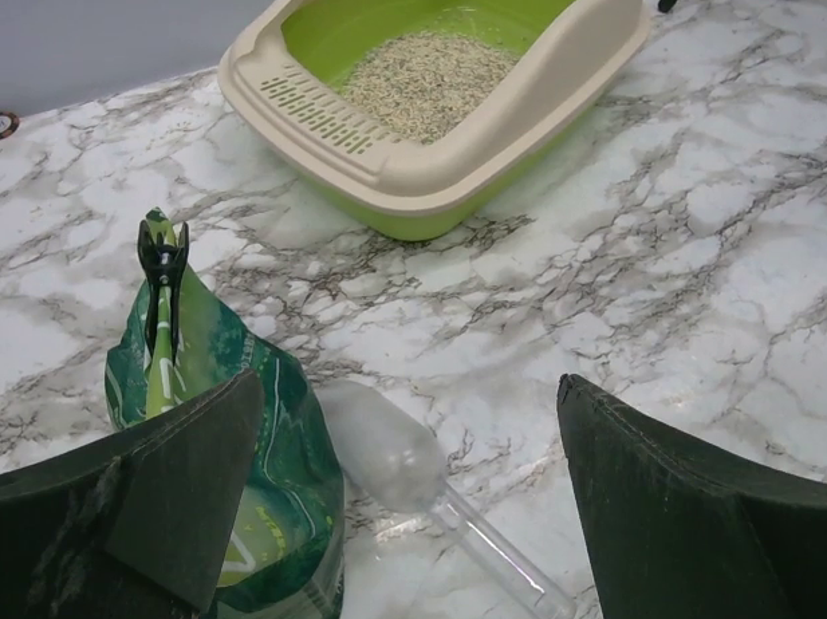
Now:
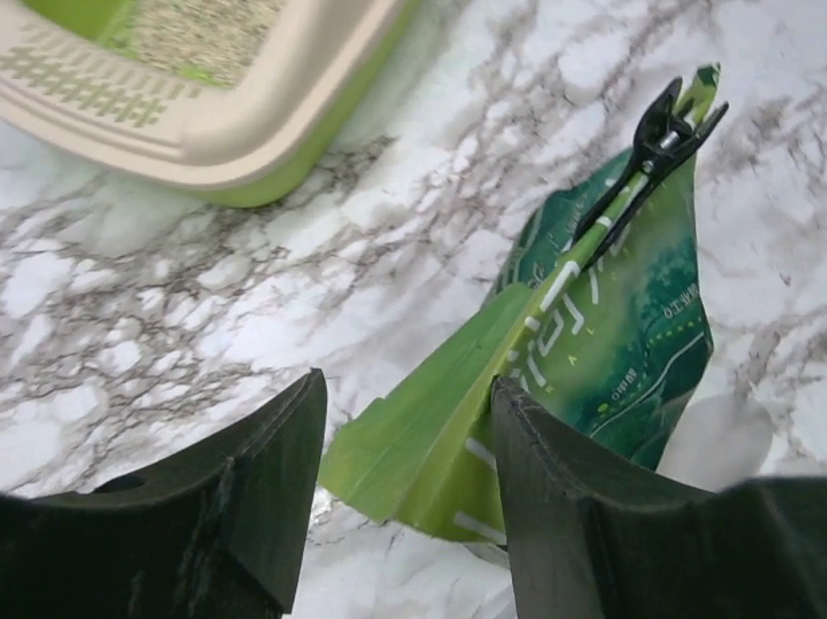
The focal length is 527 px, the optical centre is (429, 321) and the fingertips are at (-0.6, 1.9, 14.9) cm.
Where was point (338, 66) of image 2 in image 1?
[508, 152]
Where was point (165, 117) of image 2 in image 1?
[370, 151]
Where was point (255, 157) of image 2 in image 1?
[426, 199]
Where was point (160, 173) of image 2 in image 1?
[352, 190]
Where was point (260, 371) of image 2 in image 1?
[369, 373]
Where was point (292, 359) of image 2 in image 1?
[399, 371]
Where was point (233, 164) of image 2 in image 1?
[409, 199]
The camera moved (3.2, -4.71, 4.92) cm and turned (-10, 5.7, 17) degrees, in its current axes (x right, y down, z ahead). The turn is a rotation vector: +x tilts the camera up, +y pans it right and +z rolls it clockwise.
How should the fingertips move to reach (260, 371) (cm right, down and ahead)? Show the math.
Match in image 1: (369, 373)
Lens distortion: small
Corrected for the turn = (369, 373) rotated by (10, -5.7, -17) degrees = (321, 305)
Disparity in y = 305 - 371 = -66 px
Pixels from centre = 305 - 321 = -16 px
Depth = (focal length * move down - pixels from centre * move ahead) / disparity = (527 * (-4.71) - (-16) * 4.92) / (-66) = (-2482.17 - (-78.72)) / (-66) = -2403.45 / (-66) = 36.4 cm
Right of the camera = (x - centre x) * depth / focal length = (260 - 429) * 36.4 / 527 = -11.7 cm
Down from the camera = (y - centre y) * depth / focal length = (371 - 321) * 36.4 / 527 = 3.5 cm
From the fingertips = (right, down, depth) - fingertips = (-11.7, 3.5, 36.4) - (-0.6, 1.9, 14.9) = (-11.1, 1.6, 21.5) cm
Is that point where the fingertips would close? no
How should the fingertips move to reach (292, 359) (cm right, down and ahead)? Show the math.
Match in image 1: (399, 371)
Lens distortion: small
Corrected for the turn = (399, 371) rotated by (10, -5.7, -17) degrees = (349, 295)
Disparity in y = 295 - 359 = -64 px
Pixels from centre = 295 - 321 = -26 px
Depth = (focal length * move down - pixels from centre * move ahead) / disparity = (527 * (-4.71) - (-26) * 4.92) / (-64) = (-2482.17 - (-127.92)) / (-64) = -2354.25 / (-64) = 36.8 cm
Right of the camera = (x - centre x) * depth / focal length = (292 - 429) * 36.8 / 527 = -9.6 cm
Down from the camera = (y - centre y) * depth / focal length = (359 - 321) * 36.8 / 527 = 2.7 cm
From the fingertips = (right, down, depth) - fingertips = (-9.6, 2.7, 36.8) - (-0.6, 1.9, 14.9) = (-9.0, 0.8, 21.9) cm
Is that point where the fingertips would close? no
